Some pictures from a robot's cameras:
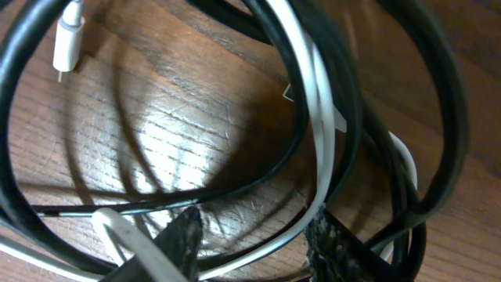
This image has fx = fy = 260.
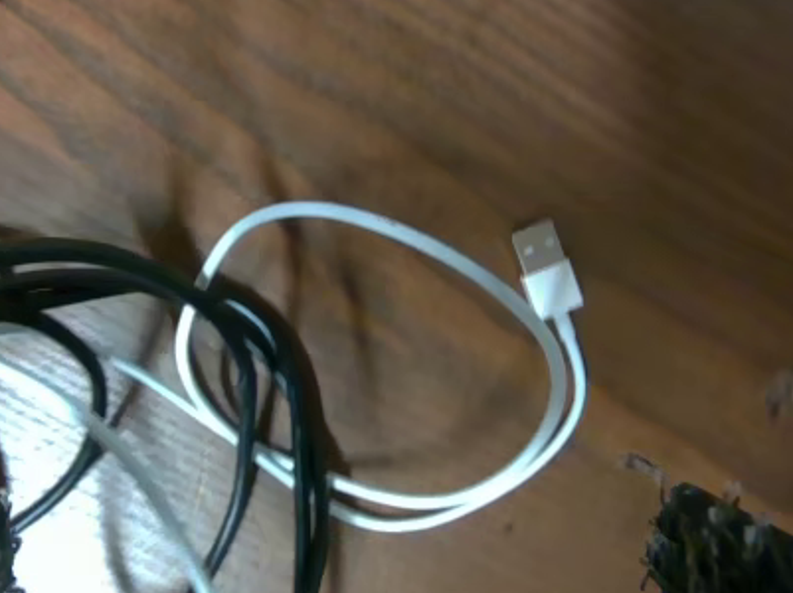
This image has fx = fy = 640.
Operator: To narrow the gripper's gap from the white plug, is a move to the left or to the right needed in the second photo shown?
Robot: right
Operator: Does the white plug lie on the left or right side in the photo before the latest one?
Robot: left
